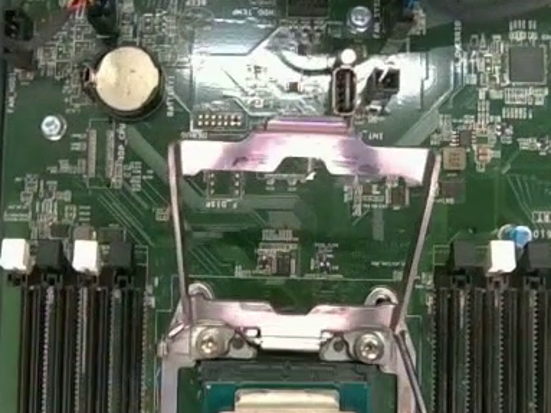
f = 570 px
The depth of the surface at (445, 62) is 180 mm.
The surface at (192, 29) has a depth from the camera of 180 mm.
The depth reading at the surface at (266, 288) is 172 mm.
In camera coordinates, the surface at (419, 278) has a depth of 173 mm.
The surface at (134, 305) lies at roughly 166 mm from the camera.
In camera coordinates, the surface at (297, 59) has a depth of 179 mm.
